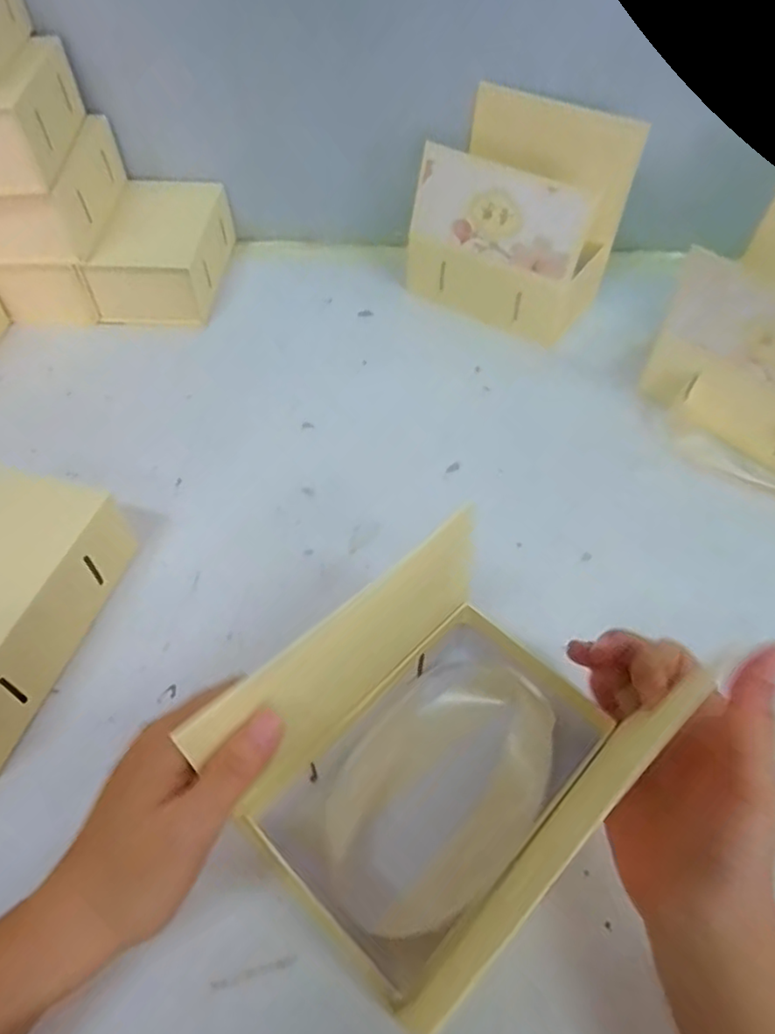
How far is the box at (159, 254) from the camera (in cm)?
60.6
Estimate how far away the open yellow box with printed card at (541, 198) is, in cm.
56.5
